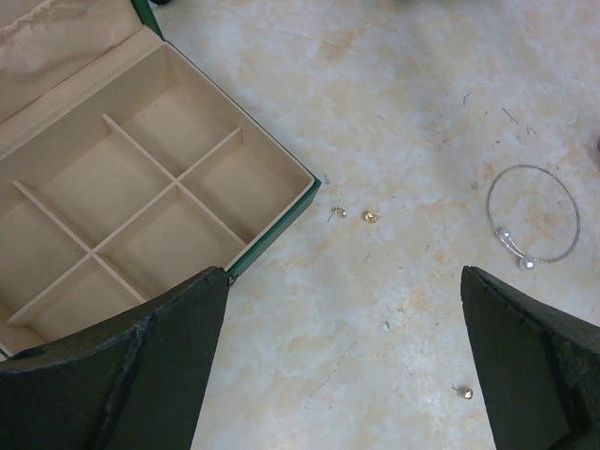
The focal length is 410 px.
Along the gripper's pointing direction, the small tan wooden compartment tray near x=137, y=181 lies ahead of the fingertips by 6.6 inches.
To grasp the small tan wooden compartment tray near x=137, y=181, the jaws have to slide left.
